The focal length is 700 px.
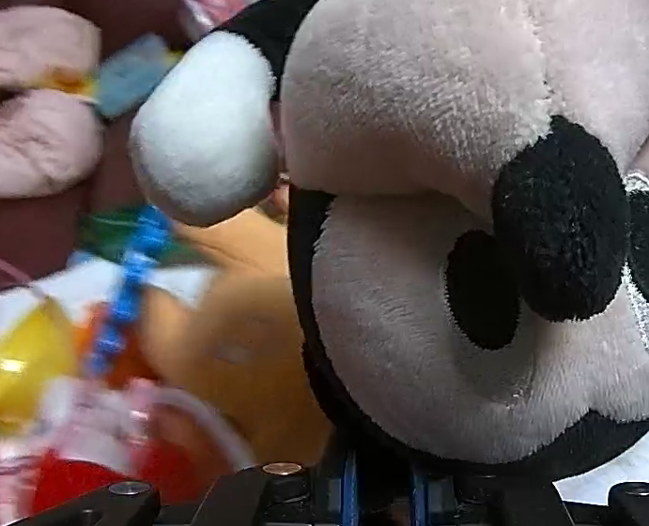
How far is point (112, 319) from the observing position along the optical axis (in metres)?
0.36

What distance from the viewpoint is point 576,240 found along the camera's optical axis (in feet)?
0.24

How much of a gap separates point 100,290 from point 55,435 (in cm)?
21.3

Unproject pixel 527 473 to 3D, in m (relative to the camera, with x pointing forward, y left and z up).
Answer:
(0.101, -0.031, -0.032)

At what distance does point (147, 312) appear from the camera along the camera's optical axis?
37.7cm

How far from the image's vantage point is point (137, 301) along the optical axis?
374mm

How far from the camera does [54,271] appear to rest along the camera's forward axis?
655mm

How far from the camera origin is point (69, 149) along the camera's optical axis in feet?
2.52

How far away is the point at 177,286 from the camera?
1.239 ft

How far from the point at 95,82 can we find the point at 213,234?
687 mm

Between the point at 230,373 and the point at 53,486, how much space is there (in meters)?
0.10

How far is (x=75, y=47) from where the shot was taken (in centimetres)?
95.5

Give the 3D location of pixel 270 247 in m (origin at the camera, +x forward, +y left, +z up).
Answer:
(0.371, 0.029, 0.008)

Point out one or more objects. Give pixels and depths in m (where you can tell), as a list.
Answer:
- Mickey Mouse plush (499, 197)
- orange plush (237, 347): 0.305 m
- yellow toy (21, 368): 0.439 m
